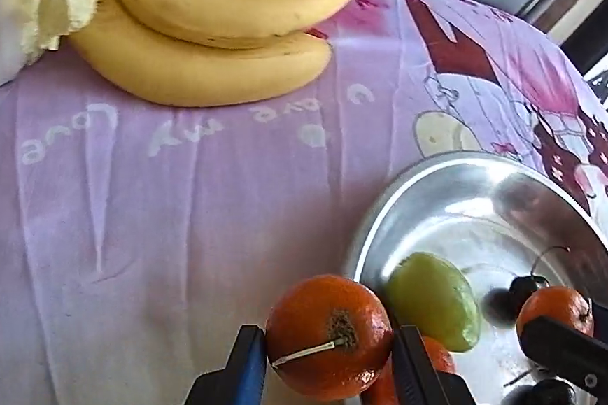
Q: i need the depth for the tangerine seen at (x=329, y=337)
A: 0.110 meters
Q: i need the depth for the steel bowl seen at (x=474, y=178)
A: 0.244 meters
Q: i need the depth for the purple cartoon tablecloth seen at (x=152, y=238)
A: 0.181 meters
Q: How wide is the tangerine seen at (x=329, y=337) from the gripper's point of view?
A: 0.035 meters
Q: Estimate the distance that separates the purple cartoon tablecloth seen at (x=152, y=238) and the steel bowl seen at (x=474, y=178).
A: 0.181 meters
